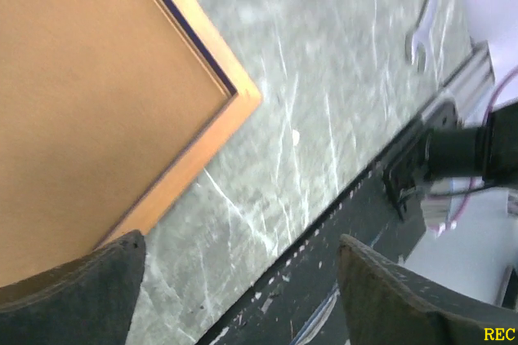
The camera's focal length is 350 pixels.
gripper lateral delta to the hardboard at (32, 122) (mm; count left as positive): 102
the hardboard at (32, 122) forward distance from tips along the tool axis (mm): 53
